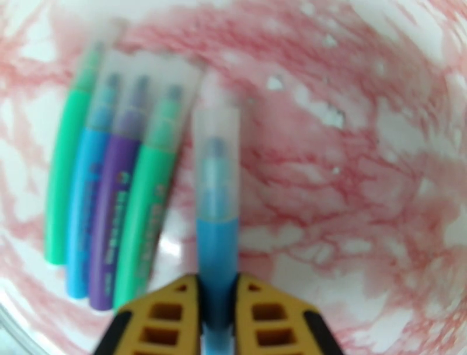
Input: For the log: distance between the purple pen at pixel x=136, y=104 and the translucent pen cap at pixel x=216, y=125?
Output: approx 0.041 metres
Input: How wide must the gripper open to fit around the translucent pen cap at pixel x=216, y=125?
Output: About 0.014 metres across.
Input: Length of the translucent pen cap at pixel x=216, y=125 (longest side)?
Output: 0.036 metres.
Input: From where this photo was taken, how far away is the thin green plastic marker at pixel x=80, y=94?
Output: The depth is 0.093 metres.
